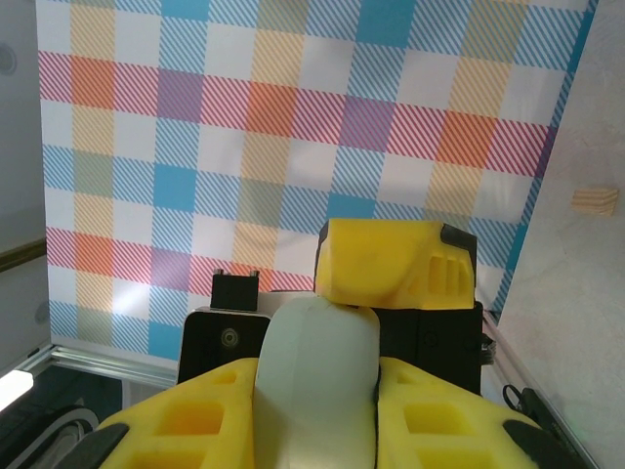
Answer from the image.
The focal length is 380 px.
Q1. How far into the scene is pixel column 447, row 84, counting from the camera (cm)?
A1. 64.9 centimeters.

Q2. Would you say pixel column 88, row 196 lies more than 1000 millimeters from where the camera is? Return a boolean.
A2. False

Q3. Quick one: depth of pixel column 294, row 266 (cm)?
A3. 76.9 centimeters.

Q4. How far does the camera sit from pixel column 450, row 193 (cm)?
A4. 69.4 centimeters.

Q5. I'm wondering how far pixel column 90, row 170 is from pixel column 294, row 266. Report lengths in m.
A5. 0.460 meters.

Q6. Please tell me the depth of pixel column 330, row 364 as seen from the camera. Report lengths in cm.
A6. 7.6 centimeters.

